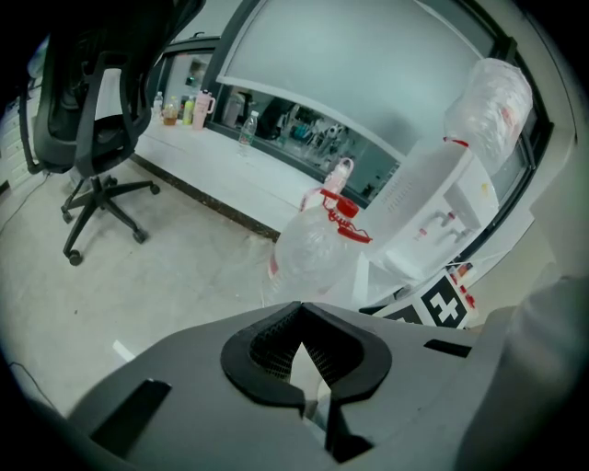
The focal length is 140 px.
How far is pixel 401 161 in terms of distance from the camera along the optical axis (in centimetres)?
70.0

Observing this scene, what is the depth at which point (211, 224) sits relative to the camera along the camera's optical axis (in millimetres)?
731

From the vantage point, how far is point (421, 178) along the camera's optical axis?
0.317 meters

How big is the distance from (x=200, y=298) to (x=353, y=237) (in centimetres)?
60.0

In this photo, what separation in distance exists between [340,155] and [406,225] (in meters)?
0.779

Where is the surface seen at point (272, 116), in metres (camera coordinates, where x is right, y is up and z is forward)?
(-0.187, 0.898, 0.867)

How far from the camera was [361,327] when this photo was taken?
0.062 m

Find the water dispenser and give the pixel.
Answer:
[429, 193]

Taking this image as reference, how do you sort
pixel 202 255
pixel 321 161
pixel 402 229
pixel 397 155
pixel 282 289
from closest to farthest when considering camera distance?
pixel 402 229
pixel 282 289
pixel 202 255
pixel 397 155
pixel 321 161

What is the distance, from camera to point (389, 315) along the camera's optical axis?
121 millimetres

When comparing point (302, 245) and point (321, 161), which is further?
point (321, 161)

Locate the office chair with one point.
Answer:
[86,110]

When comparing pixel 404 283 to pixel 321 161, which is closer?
pixel 404 283

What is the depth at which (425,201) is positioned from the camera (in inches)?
11.06

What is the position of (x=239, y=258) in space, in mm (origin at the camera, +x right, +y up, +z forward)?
(-295, -123, 676)

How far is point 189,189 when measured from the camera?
76.4 cm

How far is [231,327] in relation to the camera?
0.062 metres

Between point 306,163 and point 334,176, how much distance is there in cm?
27.0

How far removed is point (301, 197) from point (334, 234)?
369 millimetres
